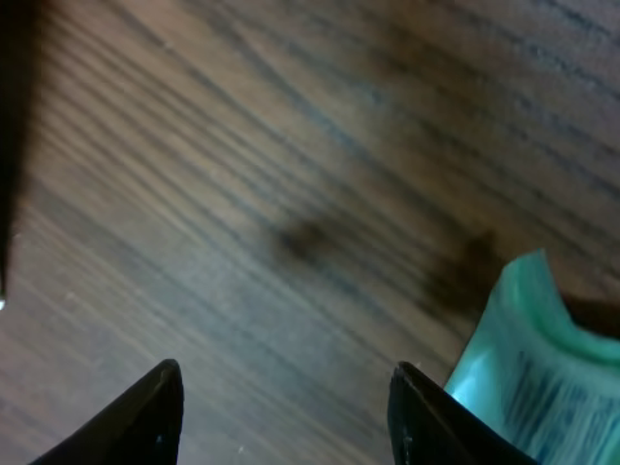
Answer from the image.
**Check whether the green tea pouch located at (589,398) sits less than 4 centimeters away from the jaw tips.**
no

